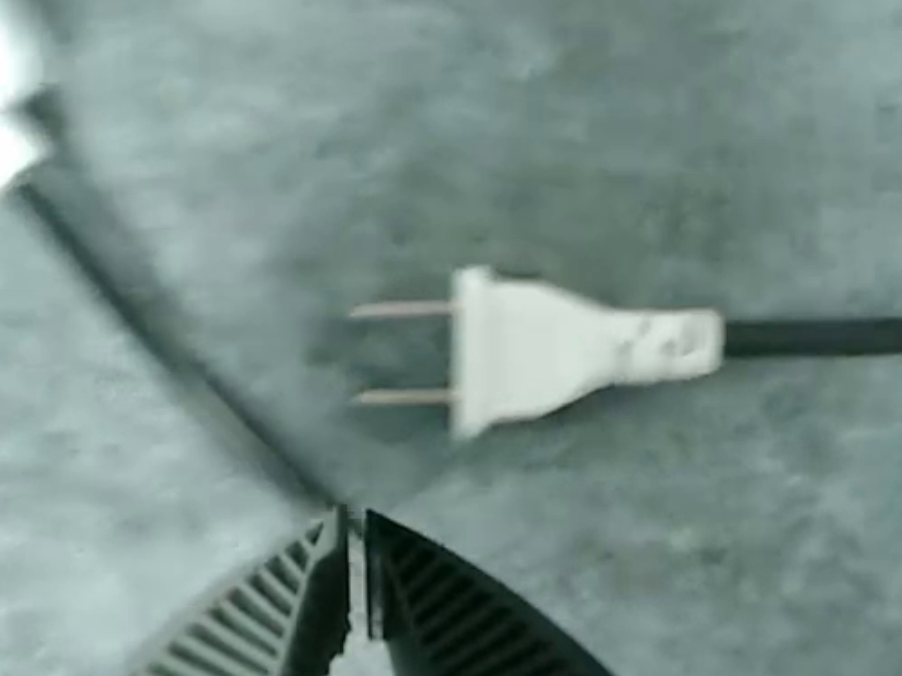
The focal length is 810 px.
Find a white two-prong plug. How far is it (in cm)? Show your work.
Pixel: (539, 347)
Edges: (519, 280), (553, 411)
Apparent span = √((553 − 519)² + (411 − 280)²) = 135 px
Physical span ≈ 2.0 cm
Distance = focal length × physical span ÷ apparent span = 810 × 2.0 ÷ 135 = 12.0 cm
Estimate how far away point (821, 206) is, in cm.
12.3
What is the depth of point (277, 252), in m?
0.13
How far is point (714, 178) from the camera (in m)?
0.12
